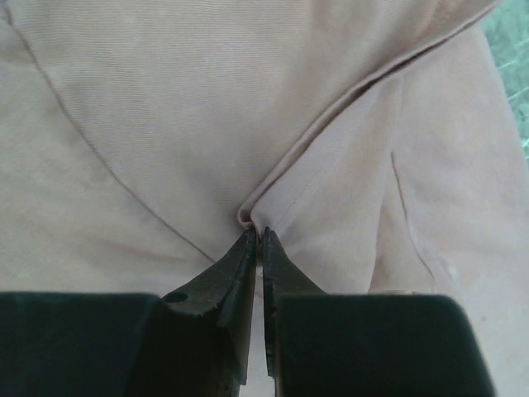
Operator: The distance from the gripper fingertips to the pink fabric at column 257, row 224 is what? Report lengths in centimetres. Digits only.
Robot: 0.6
